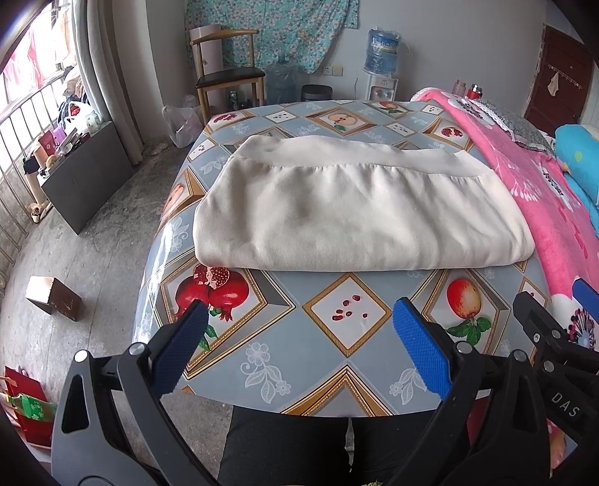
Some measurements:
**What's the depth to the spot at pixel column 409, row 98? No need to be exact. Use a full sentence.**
From where the picture was taken, the spot at pixel column 409, row 98 is about 169 cm away.

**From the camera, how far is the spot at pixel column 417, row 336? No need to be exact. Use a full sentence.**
Looking through the camera, the spot at pixel column 417, row 336 is about 8 cm away.

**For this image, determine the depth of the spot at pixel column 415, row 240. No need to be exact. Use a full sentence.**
The camera sees the spot at pixel column 415, row 240 at a depth of 22 cm.

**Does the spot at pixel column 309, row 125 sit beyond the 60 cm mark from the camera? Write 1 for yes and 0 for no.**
0

